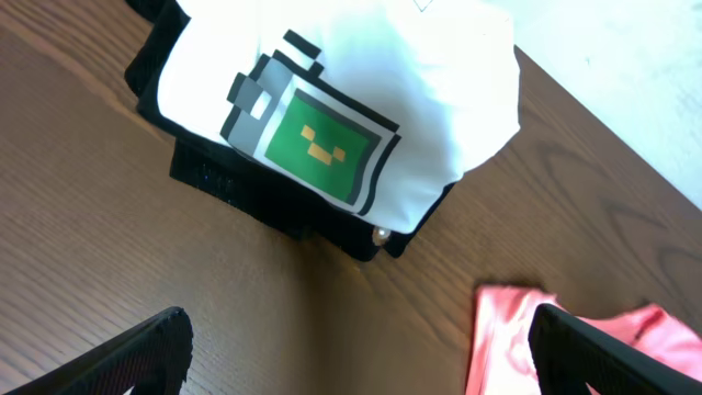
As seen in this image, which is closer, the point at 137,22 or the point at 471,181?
the point at 137,22

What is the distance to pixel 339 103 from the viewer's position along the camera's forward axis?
0.788ft

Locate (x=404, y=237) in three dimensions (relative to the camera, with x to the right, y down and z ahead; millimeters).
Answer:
(46, 36, 328)

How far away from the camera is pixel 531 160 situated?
404mm

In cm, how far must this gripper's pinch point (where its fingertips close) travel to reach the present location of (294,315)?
20.8

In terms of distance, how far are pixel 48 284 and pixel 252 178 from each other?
0.158 meters

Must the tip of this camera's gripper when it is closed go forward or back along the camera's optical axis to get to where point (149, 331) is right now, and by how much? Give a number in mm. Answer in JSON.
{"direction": "back", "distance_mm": 17}

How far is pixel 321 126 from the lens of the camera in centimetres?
23.8

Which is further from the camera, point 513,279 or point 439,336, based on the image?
point 513,279

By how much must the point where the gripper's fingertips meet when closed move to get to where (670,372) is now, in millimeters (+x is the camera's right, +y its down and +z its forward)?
(55, -4, -35)

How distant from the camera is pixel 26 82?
0.263 metres

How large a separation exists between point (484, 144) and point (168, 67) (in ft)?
0.742

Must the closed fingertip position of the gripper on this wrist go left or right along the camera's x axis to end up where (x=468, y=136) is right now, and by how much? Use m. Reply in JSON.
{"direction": "right", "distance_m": 0.087}

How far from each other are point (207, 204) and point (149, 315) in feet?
0.297

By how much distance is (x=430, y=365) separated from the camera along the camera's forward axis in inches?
12.36

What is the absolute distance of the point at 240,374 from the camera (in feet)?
0.877

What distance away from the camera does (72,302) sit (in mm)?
245

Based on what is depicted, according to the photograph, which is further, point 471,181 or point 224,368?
point 471,181

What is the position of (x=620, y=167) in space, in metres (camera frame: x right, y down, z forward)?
(0.338, -0.040, 0.448)

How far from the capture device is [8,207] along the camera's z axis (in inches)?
9.62

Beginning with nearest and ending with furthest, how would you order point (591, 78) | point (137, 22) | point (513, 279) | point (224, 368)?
point (224, 368) < point (137, 22) < point (513, 279) < point (591, 78)

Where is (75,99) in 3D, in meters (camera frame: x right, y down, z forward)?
(-0.214, -0.076, 0.270)

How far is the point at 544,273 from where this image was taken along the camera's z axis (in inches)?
14.76

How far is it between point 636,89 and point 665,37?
6.4cm

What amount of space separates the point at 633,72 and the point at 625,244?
197 millimetres

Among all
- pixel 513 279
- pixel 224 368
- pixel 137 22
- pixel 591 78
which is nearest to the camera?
pixel 224 368

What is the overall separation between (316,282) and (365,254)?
49 mm
